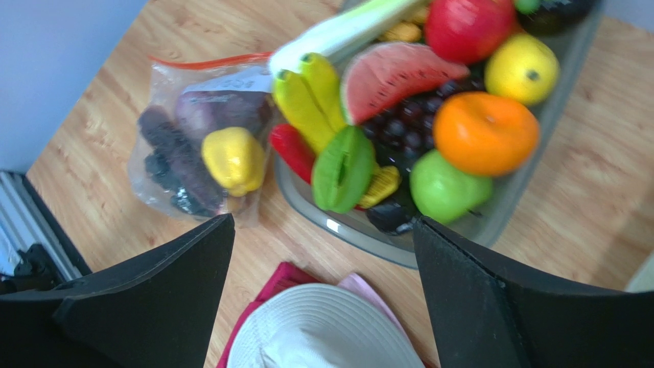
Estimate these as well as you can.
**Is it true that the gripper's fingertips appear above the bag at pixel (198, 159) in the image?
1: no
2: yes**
1

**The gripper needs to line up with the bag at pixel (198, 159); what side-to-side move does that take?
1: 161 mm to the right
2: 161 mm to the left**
2

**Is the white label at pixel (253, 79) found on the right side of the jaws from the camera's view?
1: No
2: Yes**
1

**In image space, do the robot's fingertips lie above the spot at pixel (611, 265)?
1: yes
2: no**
1

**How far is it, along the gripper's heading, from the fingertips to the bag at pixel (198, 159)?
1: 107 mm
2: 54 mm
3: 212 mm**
3

